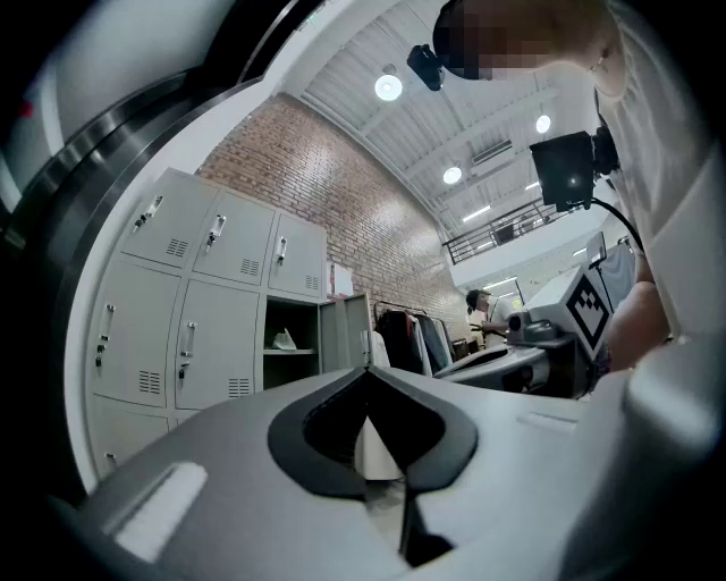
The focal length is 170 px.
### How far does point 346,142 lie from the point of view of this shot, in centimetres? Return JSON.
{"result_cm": 276.0}

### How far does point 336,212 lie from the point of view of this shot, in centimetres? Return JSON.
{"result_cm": 181.3}

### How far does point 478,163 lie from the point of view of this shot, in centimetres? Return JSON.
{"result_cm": 383.2}

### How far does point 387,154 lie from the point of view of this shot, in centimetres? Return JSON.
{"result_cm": 377.4}

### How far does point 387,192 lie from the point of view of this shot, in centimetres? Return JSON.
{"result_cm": 323.7}

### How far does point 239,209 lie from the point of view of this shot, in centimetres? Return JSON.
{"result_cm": 63.1}

